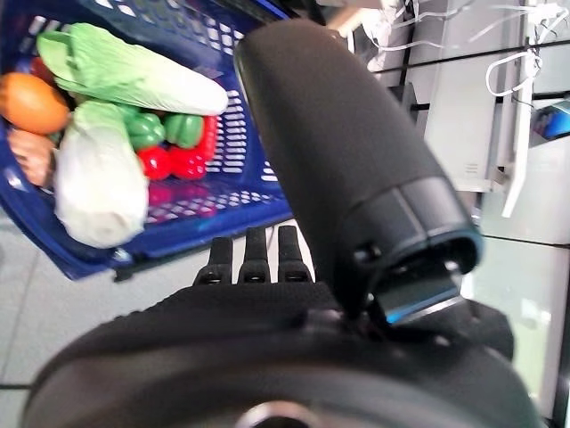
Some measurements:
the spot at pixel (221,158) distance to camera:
512mm
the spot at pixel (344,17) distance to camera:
391mm
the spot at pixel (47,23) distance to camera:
281mm
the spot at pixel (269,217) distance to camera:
409mm
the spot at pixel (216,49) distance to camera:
415mm
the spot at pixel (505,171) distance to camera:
1051mm
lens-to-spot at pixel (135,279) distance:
587mm
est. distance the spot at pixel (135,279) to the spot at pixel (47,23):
470mm
